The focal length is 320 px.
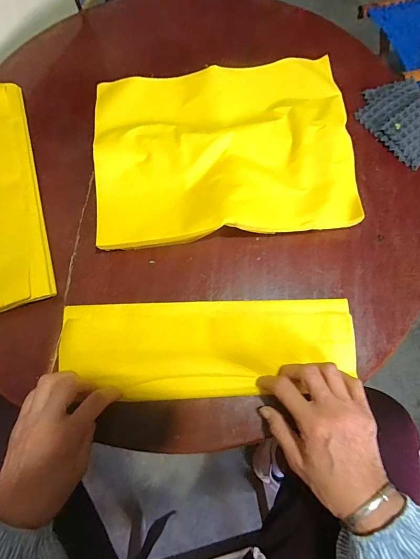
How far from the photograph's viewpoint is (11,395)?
1.264 ft

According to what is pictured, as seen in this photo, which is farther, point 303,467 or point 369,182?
point 369,182

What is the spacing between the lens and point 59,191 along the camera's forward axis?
1.530 ft

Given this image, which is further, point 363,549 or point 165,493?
point 165,493

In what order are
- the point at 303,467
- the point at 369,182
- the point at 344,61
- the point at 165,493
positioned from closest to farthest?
the point at 303,467 < the point at 369,182 < the point at 344,61 < the point at 165,493

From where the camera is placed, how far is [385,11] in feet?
2.771

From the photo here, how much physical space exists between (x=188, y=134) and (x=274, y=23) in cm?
26.9

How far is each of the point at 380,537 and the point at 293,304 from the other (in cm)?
22.8

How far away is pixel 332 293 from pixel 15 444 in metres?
0.393

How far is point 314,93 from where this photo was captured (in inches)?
18.20

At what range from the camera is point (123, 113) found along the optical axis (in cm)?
45.5

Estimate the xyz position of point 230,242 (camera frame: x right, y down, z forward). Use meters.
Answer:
(0.029, -0.051, 0.440)

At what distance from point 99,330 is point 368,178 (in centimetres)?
42.5

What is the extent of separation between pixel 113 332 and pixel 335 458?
0.886ft

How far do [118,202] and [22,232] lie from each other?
0.136 m

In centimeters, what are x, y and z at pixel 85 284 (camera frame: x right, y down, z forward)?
(-16.4, 0.7, 42.6)

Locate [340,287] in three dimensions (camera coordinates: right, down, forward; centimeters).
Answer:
(17.2, 1.1, 42.6)

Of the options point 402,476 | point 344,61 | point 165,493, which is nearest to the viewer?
point 402,476

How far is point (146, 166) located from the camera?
43.5 centimetres

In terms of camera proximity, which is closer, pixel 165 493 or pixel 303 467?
pixel 303 467

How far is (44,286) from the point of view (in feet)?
1.340

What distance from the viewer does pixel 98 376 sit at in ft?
1.258

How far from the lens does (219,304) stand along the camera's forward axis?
401mm
